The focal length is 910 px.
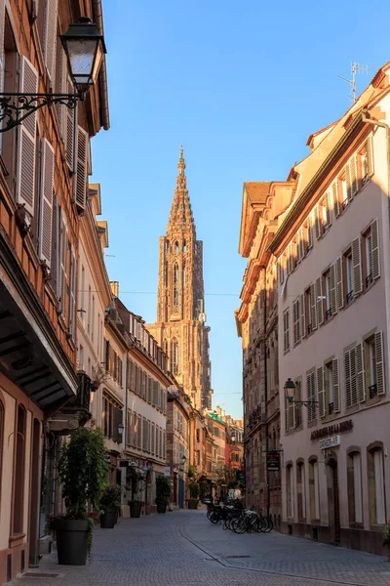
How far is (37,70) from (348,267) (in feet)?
46.9

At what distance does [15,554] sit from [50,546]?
19.6 feet

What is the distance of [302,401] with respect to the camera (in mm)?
28750

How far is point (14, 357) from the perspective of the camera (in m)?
12.2

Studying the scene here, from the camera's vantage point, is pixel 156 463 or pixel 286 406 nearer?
pixel 286 406

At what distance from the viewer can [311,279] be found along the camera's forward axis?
2983cm

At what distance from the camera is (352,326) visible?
80.4 ft

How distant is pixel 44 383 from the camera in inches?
590

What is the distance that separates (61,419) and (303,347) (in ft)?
40.9

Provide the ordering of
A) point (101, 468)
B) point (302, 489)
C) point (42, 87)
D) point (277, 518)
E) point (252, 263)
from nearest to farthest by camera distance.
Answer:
point (42, 87) → point (101, 468) → point (302, 489) → point (277, 518) → point (252, 263)

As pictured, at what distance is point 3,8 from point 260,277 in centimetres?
3530

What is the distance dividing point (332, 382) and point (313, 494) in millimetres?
4850

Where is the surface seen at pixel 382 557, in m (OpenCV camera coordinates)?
(4.32, 6.07, 21.03)

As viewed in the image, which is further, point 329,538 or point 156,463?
point 156,463

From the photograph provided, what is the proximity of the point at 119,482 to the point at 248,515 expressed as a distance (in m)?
15.5

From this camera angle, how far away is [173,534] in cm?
3291

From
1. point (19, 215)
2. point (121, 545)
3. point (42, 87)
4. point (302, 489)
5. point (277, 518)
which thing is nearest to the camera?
point (19, 215)

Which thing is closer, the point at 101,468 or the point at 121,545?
the point at 101,468

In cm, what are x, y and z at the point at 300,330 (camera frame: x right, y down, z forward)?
(367, 130, 3170)

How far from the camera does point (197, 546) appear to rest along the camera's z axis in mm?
26156

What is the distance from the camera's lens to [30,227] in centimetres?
1255

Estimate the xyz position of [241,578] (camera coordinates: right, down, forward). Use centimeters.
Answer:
(82, 507, 1622)

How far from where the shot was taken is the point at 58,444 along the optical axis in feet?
77.0
